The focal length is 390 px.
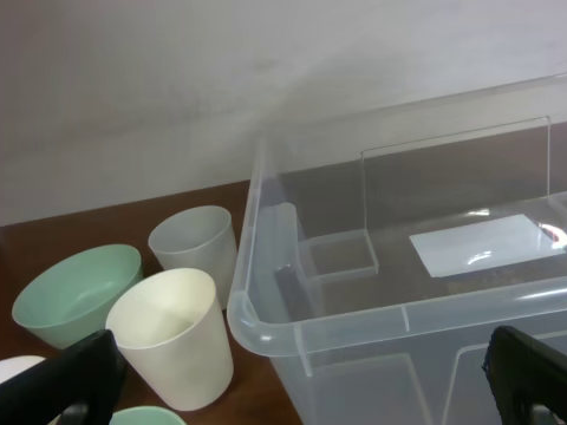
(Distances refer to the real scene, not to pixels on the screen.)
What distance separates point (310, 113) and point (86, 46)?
0.332 meters

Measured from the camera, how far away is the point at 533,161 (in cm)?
38.4

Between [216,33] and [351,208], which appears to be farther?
[216,33]

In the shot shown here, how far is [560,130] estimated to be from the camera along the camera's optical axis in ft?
1.206

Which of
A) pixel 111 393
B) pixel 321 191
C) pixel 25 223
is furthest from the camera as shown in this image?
pixel 25 223

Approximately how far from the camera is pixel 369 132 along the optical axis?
14.66 inches

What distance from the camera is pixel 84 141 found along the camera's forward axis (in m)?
0.624

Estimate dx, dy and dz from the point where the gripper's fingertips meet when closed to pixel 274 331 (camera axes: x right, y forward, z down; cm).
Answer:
(-0.9, 5.9, 1.4)

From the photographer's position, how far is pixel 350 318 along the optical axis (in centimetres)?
15.0

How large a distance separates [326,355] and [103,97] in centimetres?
56.6

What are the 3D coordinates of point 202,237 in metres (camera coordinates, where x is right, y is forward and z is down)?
(-0.081, 0.393, 0.026)

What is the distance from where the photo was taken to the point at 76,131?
0.618 metres

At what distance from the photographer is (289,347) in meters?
0.152

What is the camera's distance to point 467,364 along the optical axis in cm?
17.0

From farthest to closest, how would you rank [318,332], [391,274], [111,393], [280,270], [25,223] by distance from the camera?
1. [25,223]
2. [391,274]
3. [280,270]
4. [318,332]
5. [111,393]

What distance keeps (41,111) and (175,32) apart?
0.247 m

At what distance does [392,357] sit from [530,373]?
9.8cm

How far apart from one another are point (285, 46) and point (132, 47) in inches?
8.51

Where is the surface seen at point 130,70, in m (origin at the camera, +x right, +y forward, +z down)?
(-0.221, 0.571, -0.207)

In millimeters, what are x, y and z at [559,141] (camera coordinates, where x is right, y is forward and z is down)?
(284, 373, -74)

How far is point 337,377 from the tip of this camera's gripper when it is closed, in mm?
91

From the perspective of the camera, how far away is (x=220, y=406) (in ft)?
0.914

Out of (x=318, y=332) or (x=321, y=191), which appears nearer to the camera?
(x=318, y=332)

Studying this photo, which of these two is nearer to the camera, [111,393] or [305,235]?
[111,393]

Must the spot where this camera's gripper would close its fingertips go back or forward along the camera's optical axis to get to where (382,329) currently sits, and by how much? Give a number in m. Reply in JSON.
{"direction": "forward", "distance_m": 0.052}

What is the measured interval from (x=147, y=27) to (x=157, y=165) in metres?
0.203

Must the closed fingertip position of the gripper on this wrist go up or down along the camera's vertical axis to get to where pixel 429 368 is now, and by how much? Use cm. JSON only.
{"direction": "down", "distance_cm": 3.9}
